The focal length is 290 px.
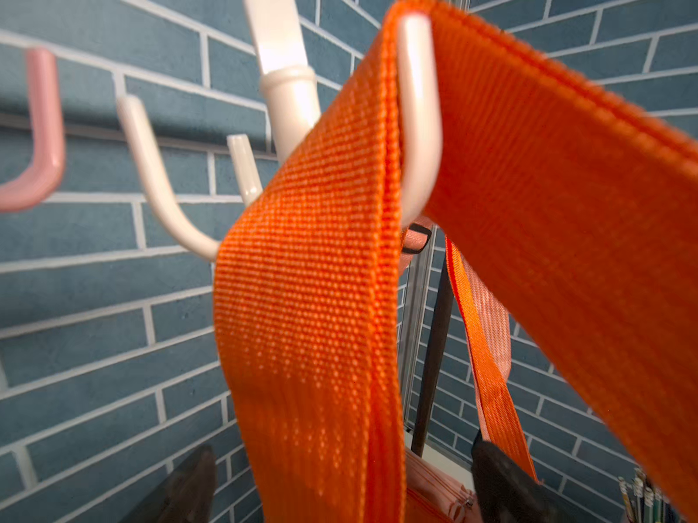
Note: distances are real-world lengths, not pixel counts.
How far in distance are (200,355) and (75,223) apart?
15.0cm

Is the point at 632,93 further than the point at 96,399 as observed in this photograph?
Yes

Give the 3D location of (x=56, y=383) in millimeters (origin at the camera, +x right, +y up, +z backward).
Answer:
(-218, -85, -210)

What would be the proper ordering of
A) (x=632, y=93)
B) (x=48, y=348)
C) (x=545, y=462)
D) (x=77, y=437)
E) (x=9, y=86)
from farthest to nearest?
(x=545, y=462), (x=632, y=93), (x=77, y=437), (x=48, y=348), (x=9, y=86)

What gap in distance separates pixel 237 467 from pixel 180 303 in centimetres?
23.1

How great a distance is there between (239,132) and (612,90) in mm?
499

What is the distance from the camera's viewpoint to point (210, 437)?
321 mm

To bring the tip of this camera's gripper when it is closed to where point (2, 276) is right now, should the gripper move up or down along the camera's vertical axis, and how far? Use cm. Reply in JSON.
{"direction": "up", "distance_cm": 4.7}

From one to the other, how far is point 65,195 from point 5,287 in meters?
0.065

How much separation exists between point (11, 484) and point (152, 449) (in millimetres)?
92

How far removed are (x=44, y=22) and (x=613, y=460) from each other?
31.78 inches

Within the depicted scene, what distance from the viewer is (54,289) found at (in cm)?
20.1

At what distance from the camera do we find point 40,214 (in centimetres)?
19.2

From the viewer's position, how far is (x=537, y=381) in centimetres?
52.6

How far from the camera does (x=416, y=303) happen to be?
24.84 inches

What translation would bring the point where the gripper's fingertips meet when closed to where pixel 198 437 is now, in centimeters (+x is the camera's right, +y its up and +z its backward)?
(-16.4, -12.4, -21.6)

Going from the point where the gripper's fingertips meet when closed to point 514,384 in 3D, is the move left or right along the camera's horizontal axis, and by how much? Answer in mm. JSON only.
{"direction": "right", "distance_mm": 316}

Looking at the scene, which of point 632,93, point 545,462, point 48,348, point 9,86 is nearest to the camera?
point 9,86

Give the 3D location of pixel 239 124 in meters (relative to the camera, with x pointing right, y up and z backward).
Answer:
(-0.105, 0.121, -0.286)

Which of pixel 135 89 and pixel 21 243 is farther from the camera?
pixel 135 89

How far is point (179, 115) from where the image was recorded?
246 mm

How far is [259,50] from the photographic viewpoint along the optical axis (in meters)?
0.091

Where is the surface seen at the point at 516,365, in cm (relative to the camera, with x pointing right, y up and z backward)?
(31.4, -18.4, -54.5)

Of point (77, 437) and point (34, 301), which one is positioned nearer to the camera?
point (34, 301)

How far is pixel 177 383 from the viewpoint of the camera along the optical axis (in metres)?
0.279

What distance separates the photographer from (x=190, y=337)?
281 millimetres

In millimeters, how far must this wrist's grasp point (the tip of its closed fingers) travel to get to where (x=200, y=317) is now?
240
